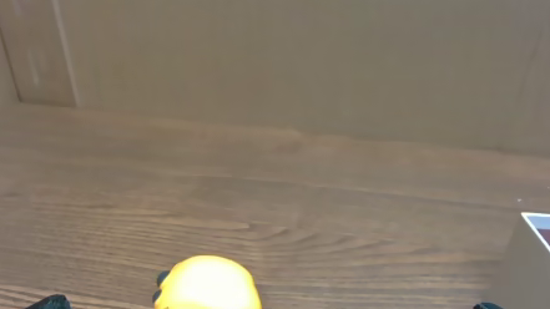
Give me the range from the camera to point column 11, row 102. Looks like 67.5 cm.
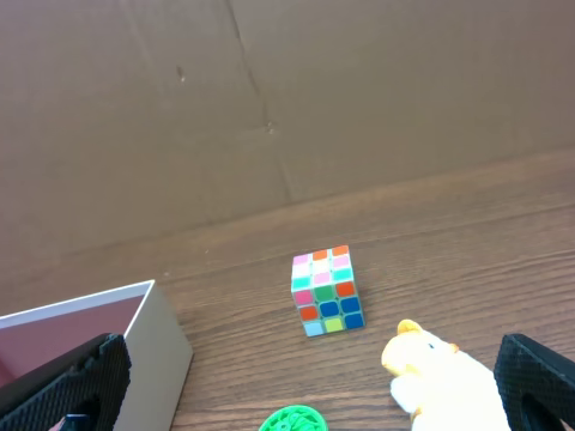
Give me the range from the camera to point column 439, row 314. Looks like 33.9 cm.
